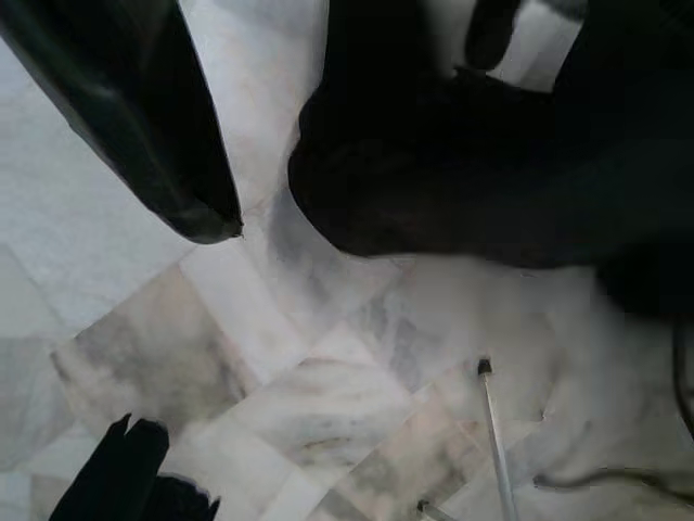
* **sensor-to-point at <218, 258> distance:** 71.2 cm
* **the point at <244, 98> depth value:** 62.4 cm
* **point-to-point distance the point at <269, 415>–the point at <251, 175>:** 48.2 cm
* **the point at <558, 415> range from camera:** 102.9 cm
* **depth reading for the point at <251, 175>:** 66.8 cm
